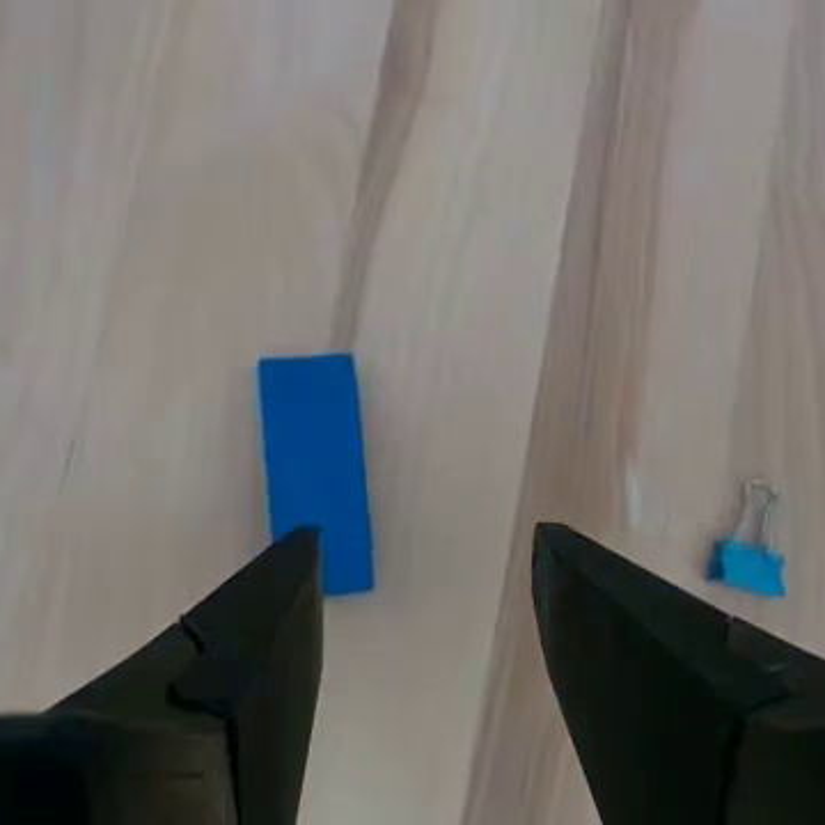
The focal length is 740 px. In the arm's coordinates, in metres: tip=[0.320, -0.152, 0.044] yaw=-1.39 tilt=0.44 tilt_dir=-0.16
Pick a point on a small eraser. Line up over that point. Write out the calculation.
Small eraser: at (315, 470)
Spot straight below the gripper: (370, 526)
Error right in the picture ≈ -0.012 m
Error up in the picture ≈ 0.011 m
Picture right, in the arm's axes = (cos(yaw), sin(yaw)) = (cos(-1.39), sin(-1.39)) = (0.180, -0.984)
Picture up, in the arm's axes = (-sin(yaw), cos(yaw)) = (0.984, 0.180)
Move = error right · picture right + error up · picture up = -0.012 · (0.180, -0.984) + 0.011 · (0.984, 0.180) = (0.009, 0.014) m
Target = tip + move = (0.320, -0.152) + (0.009, 0.014) = (0.329, -0.138) m
Distance to move = √(0.009² + 0.014²) = 0.017 m
Lined up to begin with (within 0.02 m)? 0.017 < 0.02, so yes
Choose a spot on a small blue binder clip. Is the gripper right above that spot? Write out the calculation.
Small blue binder clip: at (748, 558)
Spot straight below the gripper: (370, 526)
Error right in the picture ≈ 0.085 m
Error up in the picture ≈ -0.008 m
Picture right, in the arm's axes = (cos(yaw), sin(yaw)) = (cos(-1.39), sin(-1.39)) = (0.180, -0.984)
Picture up, in the arm's axes = (-sin(yaw), cos(yaw)) = (0.984, 0.180)
Move = error right · picture right + error up · picture up = 0.085 · (0.180, -0.984) + (-0.008) · (0.984, 0.180) = (0.007, -0.085) m
Target = tip + move = (0.320, -0.152) + (0.007, -0.085) = (0.327, -0.237) m
Distance to move = √(0.007² + (-0.085)²) = 0.085 m
Lined up (within 0.02 m)? 0.085 ≥ 0.02, so no
